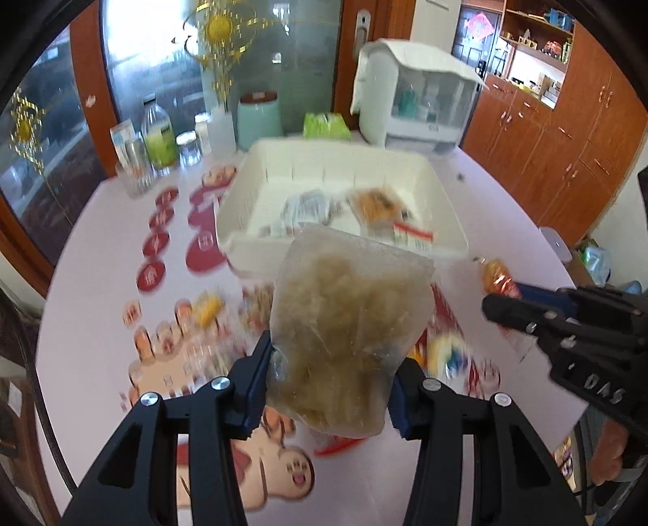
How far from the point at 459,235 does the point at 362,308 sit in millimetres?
275

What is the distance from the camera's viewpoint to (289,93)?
53.5 centimetres

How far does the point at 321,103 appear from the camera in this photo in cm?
58.7

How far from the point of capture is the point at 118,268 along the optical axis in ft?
1.06

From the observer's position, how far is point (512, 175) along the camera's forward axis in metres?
1.45

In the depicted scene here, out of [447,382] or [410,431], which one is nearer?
[410,431]

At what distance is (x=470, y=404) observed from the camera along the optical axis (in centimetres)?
6.6

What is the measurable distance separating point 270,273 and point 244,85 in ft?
1.69

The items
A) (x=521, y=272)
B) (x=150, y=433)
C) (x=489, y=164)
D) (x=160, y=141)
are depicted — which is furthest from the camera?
(x=489, y=164)

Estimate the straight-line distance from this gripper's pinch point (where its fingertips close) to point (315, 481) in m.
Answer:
0.19

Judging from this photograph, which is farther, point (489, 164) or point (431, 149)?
point (489, 164)

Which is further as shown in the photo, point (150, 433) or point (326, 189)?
point (326, 189)

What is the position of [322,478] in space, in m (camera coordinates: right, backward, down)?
(0.000, -0.197, 0.215)

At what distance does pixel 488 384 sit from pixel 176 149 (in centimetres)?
76.2

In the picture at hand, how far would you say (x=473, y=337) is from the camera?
0.30 meters

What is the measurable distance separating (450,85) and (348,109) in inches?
11.62

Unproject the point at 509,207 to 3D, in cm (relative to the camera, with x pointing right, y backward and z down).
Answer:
(49.1, -50.2, -17.7)

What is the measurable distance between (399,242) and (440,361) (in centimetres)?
17.7

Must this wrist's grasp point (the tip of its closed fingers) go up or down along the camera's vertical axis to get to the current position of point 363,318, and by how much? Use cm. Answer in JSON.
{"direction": "up", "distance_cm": 1.9}

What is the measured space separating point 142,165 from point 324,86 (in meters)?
0.52

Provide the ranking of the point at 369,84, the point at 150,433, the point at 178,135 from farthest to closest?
1. the point at 178,135
2. the point at 369,84
3. the point at 150,433

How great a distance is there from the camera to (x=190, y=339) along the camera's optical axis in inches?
10.86

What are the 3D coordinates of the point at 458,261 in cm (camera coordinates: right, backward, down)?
(23.1, -37.8, -2.1)

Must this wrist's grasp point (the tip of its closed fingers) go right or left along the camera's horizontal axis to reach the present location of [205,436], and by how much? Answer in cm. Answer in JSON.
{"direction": "left", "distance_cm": 3.1}

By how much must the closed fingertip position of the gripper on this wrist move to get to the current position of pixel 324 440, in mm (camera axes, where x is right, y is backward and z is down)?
(2, -91, 140)

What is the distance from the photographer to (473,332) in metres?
0.30

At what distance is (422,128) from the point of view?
469mm
